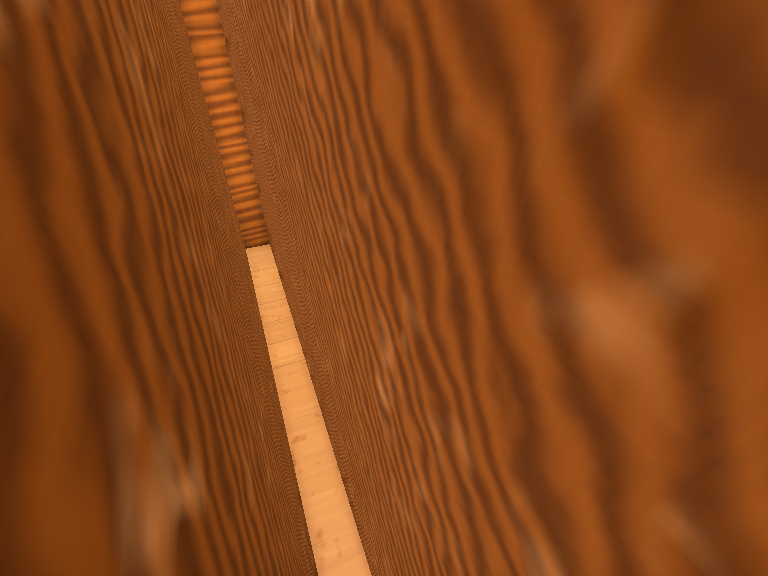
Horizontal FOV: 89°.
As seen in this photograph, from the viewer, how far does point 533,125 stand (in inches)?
4.92

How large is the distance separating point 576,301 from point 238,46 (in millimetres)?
1288

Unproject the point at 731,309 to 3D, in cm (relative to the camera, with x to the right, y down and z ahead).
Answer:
(7.4, 0.5, 8.4)

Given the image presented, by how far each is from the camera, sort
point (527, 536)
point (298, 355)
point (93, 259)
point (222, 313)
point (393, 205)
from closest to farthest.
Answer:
point (93, 259), point (527, 536), point (393, 205), point (222, 313), point (298, 355)

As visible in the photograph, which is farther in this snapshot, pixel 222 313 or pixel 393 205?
pixel 222 313

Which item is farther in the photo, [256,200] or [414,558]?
[256,200]

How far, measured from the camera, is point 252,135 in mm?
1459

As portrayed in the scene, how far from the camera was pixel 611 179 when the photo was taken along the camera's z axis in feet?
0.340

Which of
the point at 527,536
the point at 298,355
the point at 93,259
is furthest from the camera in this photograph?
the point at 298,355

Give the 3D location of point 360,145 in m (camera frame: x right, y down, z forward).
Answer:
(-0.018, -0.106, 0.293)

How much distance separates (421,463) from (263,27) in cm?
64.4

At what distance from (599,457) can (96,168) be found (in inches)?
8.21

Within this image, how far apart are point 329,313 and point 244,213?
1727 mm

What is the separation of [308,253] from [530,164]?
0.632 m

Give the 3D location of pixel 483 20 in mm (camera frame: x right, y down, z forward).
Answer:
(34, -92, 135)

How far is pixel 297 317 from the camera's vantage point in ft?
4.933

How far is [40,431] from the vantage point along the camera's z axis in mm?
78

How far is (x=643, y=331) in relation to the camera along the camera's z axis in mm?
105

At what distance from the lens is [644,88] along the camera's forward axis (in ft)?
0.295

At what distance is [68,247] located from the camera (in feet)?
0.360

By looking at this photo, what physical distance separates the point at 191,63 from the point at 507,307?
146.4 cm

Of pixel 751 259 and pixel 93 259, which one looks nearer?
pixel 751 259

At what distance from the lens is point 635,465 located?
0.119 m
